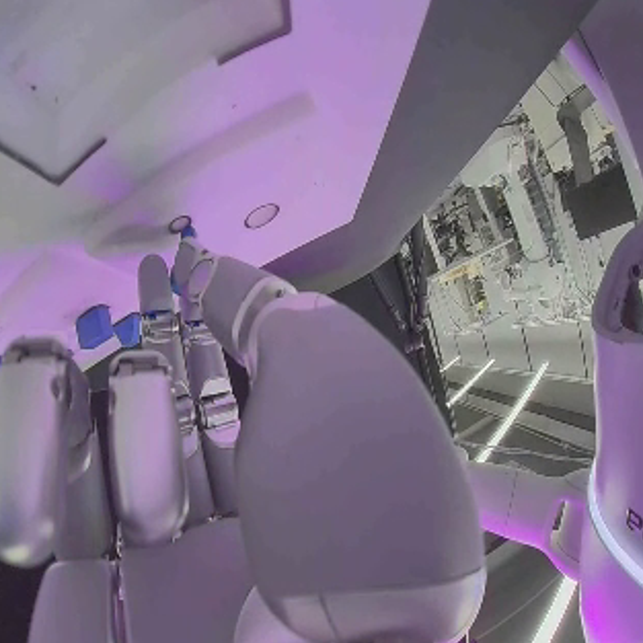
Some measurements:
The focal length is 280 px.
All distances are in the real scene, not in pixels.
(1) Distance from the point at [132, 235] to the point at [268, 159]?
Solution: 70mm
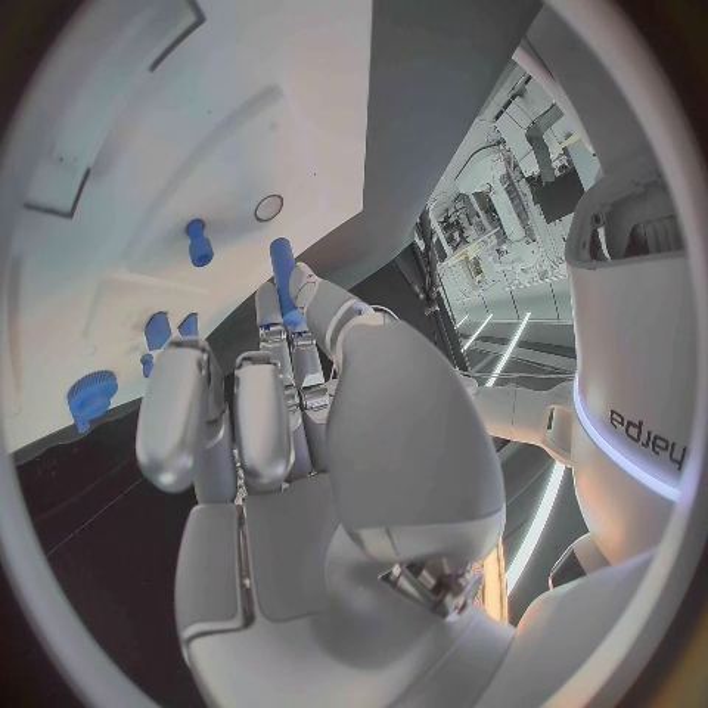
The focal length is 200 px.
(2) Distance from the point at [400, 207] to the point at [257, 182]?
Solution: 247mm
